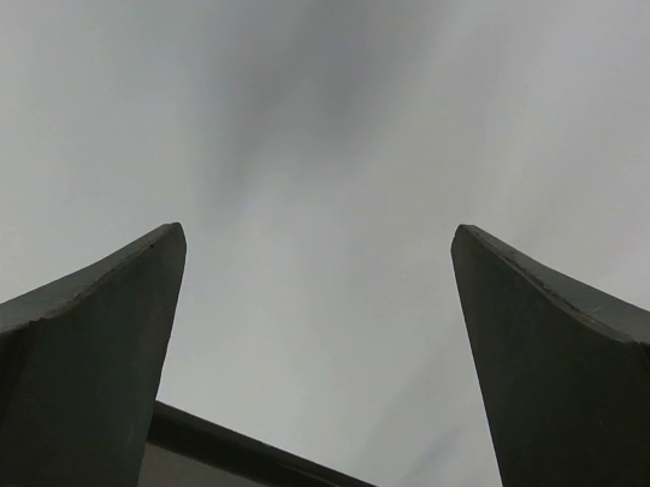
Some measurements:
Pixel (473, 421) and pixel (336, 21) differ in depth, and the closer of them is pixel (336, 21).
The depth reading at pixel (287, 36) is twenty-three centimetres.
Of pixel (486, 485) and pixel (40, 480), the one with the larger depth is pixel (486, 485).
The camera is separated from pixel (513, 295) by eleven centimetres.
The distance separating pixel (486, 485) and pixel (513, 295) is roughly twenty-eight centimetres.
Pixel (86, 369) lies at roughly nine centimetres from the camera.
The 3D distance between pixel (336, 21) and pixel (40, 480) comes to twenty-two centimetres.
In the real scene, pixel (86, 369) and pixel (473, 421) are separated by twenty-eight centimetres, point to point.
